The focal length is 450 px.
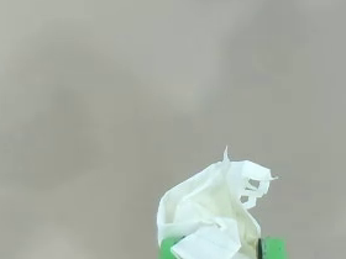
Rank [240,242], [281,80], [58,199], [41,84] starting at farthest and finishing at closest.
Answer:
1. [58,199]
2. [41,84]
3. [281,80]
4. [240,242]

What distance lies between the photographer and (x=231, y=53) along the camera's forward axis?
241 millimetres

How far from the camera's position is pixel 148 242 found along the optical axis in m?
0.285

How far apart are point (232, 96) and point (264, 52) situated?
0.030 metres

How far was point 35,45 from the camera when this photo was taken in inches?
10.11

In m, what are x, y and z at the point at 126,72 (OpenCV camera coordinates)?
(-0.027, -0.032, 0.253)

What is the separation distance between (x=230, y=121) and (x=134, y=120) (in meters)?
0.056

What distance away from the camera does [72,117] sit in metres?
0.267

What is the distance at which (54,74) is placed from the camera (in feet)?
0.854

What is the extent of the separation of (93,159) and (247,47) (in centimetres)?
11.4

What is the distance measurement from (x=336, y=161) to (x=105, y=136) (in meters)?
0.138

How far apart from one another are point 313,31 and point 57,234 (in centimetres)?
20.8

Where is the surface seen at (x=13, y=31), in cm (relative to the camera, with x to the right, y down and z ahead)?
(-9.8, -5.9, 25.7)

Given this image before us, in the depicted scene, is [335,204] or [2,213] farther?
[2,213]

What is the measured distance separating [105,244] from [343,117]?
0.171 metres

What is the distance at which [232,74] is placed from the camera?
0.801ft

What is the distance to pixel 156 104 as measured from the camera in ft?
0.841

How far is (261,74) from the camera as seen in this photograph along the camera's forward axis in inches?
9.51

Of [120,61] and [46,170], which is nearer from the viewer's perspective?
[120,61]

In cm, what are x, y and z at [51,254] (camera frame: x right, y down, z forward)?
(-8.7, 8.7, 30.0)

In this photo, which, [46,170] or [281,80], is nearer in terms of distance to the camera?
[281,80]

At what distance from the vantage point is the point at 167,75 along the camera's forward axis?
250mm

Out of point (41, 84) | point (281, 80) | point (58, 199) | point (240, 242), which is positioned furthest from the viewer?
point (58, 199)
